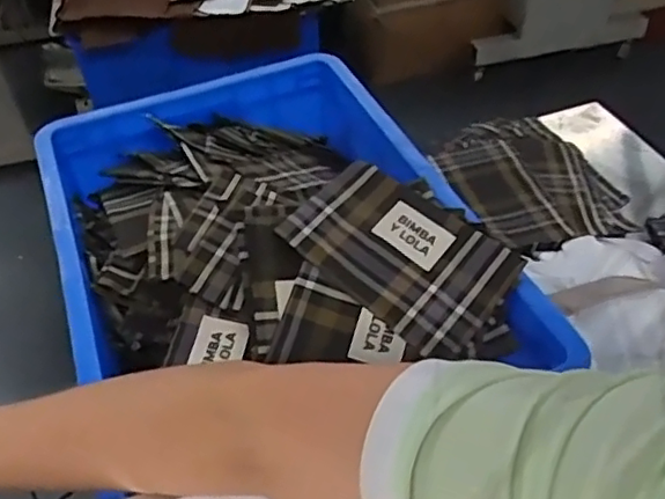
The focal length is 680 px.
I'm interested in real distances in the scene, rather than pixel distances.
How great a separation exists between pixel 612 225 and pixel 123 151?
600 mm

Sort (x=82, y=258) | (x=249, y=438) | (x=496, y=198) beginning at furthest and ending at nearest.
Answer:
(x=496, y=198) > (x=82, y=258) > (x=249, y=438)

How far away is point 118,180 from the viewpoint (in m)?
0.709

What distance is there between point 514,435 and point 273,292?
29.3cm

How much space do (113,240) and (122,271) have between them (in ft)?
0.143

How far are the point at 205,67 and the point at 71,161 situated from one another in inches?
24.45

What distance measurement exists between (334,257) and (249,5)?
887 millimetres

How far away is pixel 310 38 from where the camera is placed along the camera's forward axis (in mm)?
1354

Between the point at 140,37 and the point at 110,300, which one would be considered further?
the point at 140,37

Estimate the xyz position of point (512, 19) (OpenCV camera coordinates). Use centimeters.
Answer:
(56.1, -71.6, 211.9)

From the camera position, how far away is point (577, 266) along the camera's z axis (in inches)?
29.65

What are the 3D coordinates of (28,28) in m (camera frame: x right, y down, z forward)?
(-1.012, -0.735, 2.235)

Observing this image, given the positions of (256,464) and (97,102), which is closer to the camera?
(256,464)

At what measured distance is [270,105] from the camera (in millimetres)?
810

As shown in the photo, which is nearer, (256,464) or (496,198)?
(256,464)

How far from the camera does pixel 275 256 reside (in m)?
0.551

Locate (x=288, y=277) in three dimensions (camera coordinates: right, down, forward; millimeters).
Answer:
(-36, 22, 550)

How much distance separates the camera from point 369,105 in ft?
2.404

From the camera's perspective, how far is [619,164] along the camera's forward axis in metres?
1.051

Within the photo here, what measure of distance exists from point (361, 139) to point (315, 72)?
11.0 centimetres

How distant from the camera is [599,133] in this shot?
3.384 ft

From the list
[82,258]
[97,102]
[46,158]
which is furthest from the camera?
[97,102]

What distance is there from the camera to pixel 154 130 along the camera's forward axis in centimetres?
75.0
